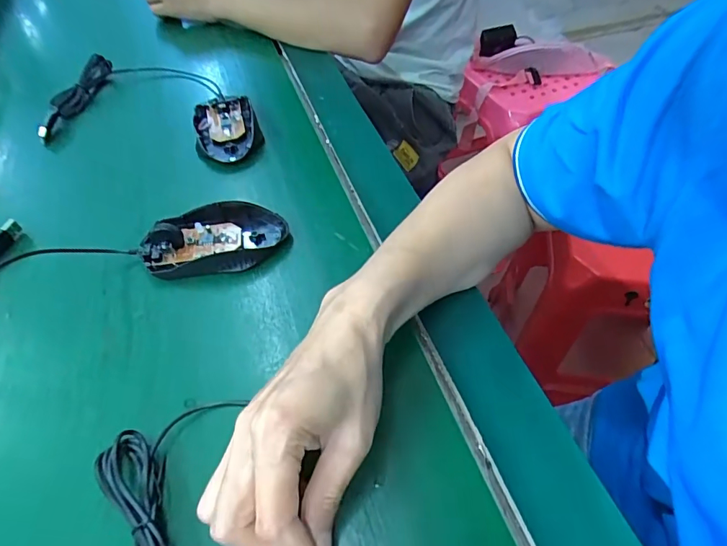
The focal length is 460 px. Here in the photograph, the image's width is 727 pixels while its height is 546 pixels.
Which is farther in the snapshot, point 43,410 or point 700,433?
point 43,410

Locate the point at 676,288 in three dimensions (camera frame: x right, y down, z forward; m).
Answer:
(0.162, 0.008, 0.230)

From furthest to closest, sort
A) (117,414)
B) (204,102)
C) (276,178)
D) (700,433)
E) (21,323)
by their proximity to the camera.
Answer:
(204,102), (276,178), (21,323), (117,414), (700,433)

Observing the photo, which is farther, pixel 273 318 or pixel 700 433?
pixel 273 318

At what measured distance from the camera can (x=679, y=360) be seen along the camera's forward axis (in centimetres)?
22.5

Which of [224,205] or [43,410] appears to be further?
[224,205]

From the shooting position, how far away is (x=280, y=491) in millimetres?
204

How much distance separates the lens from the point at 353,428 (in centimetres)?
23.2

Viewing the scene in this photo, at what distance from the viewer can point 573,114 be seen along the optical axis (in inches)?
11.52

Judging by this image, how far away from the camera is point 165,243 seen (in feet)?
1.181

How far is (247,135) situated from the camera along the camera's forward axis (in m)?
0.485

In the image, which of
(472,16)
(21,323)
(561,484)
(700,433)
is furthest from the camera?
(472,16)

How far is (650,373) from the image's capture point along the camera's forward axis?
393mm

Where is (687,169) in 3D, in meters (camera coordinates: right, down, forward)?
(0.157, -0.050, 0.214)

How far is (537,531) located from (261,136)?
420mm

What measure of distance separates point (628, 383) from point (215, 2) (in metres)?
0.702

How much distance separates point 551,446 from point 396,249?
148 millimetres

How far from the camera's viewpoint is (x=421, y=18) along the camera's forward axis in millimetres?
718

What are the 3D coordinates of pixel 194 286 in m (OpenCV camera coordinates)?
(-0.129, 0.010, 0.355)

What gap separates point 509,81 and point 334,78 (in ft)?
2.276

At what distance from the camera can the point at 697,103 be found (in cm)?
20.2

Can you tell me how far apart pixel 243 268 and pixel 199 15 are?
515 mm

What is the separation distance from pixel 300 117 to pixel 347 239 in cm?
19.8
